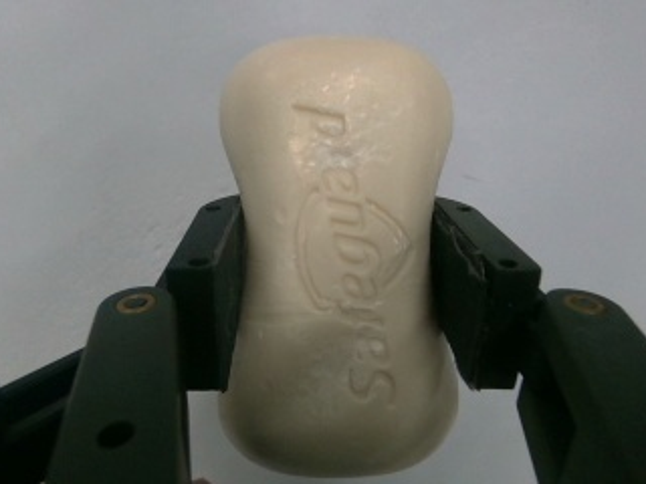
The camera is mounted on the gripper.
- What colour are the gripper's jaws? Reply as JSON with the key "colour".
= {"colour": "black"}
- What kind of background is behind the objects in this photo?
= The background is a plain, pale grey or whitish surface.
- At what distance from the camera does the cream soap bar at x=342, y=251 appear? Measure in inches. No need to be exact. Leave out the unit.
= 3
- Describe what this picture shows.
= A cream-coloured bar of soap with raised lettering is held between the two dark jaws of a gripper, above a plain pale surface.
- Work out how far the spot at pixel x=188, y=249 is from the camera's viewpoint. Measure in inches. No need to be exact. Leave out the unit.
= 3
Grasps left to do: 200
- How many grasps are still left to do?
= 200 grasps
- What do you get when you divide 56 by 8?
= Dividing 56 by 8 gives 7.
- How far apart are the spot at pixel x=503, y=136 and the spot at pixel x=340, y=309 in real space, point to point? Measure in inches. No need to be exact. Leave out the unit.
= 5
